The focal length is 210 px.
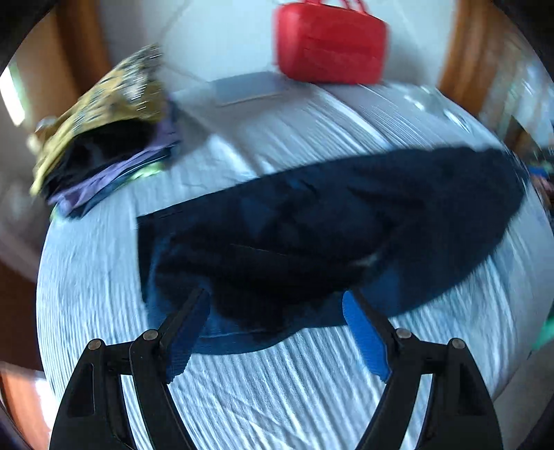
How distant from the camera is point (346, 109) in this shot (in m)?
0.379

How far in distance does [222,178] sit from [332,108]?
29.1 centimetres

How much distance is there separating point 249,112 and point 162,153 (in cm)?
19.3

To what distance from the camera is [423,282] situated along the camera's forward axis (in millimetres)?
199

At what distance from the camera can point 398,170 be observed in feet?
0.909

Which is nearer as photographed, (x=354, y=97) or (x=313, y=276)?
(x=313, y=276)

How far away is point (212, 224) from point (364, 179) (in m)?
0.204

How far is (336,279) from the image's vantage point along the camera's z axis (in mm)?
206

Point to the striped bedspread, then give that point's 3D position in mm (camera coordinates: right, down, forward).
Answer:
(277,387), at (0, 137, 158)

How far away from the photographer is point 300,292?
0.201 metres

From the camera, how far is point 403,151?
303 millimetres

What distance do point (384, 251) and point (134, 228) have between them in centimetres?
31.4

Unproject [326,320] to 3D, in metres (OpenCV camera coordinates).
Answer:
(0.047, 0.080, 0.187)

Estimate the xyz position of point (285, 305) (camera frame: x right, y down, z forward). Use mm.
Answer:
(8, 66, 195)

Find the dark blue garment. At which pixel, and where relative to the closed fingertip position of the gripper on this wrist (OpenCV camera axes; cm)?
[329, 221], offset (5.9, -5.0, 10.6)

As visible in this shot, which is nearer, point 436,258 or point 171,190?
point 436,258

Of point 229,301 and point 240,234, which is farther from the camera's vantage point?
point 240,234

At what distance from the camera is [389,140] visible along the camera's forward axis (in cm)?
33.9

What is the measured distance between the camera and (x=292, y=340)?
0.592 feet
